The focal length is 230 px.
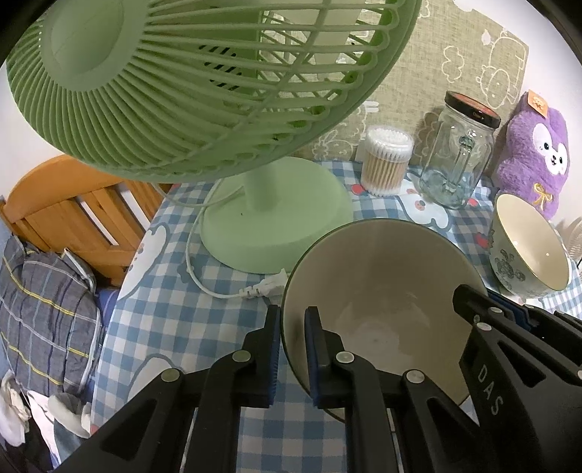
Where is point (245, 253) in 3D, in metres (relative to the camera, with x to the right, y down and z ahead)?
(-0.042, 0.015, 0.209)

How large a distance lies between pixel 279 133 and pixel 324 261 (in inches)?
3.09

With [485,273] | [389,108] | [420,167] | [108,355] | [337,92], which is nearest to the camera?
[337,92]

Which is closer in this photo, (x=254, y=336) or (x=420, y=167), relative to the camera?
(x=254, y=336)

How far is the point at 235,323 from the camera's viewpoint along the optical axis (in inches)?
6.98

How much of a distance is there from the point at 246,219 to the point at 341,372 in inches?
7.08

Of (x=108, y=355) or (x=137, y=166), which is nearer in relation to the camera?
(x=137, y=166)

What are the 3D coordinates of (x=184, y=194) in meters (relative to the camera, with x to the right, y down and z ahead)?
(-0.146, -0.060, 0.292)

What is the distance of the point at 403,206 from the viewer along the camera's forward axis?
0.25 meters

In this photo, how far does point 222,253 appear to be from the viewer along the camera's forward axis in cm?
21.7

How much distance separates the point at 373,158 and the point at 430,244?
14.0 cm

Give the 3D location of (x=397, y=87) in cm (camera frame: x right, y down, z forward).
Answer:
(13.2, -18.9, 22.4)

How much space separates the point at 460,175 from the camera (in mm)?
209

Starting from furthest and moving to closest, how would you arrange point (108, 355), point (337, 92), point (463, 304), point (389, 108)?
point (389, 108), point (108, 355), point (463, 304), point (337, 92)

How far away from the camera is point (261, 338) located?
8.7 centimetres

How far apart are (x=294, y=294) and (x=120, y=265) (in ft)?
2.13

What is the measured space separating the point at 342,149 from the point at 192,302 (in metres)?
0.27

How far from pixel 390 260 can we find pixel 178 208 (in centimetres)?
25.5

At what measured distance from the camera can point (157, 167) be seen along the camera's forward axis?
93 millimetres

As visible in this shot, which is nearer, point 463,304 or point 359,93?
point 359,93

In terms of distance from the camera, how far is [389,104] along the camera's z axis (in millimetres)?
243

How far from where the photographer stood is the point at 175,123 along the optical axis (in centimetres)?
7.0

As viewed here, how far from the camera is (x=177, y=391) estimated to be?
2.10 inches
